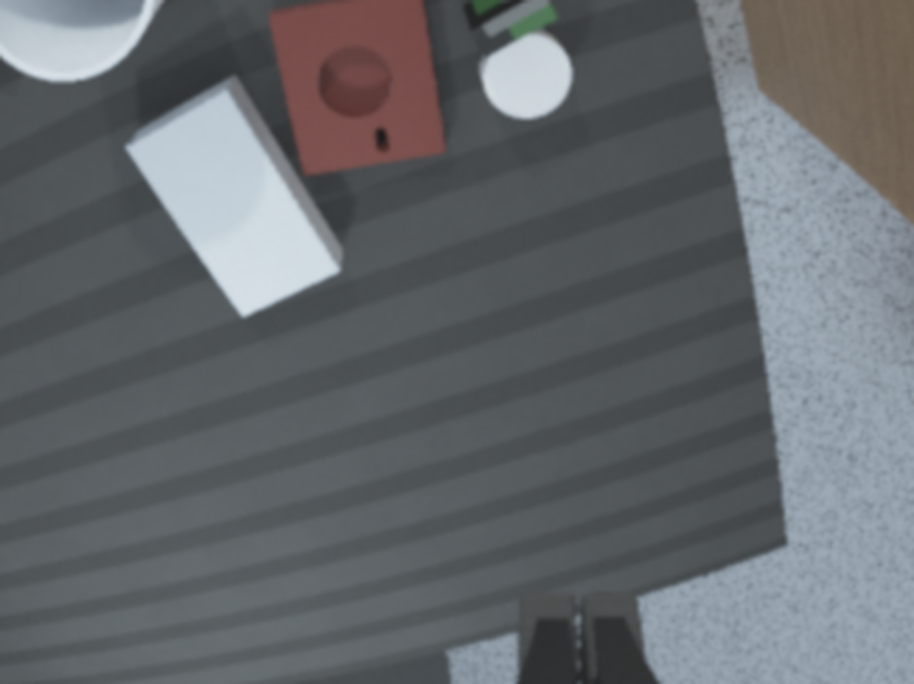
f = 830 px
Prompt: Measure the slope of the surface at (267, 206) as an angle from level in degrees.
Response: 0

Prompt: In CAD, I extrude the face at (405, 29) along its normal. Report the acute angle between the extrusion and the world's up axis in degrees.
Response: 0

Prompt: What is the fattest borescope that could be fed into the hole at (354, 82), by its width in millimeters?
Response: 37

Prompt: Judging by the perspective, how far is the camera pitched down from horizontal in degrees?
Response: 55

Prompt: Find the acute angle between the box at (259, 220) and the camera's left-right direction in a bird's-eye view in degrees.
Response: 64

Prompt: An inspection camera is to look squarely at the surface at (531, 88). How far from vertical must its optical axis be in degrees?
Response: 0

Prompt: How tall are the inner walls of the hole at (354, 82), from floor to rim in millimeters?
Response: 9

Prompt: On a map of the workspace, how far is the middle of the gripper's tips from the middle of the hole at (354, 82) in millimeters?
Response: 51

